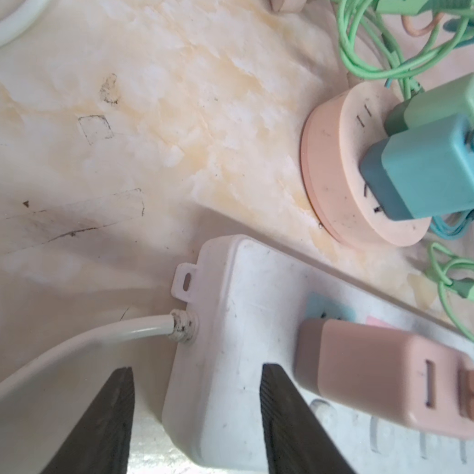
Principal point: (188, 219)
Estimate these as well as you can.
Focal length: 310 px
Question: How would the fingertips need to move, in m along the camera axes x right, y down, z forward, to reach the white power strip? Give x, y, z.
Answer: (0.023, -0.020, 0.029)

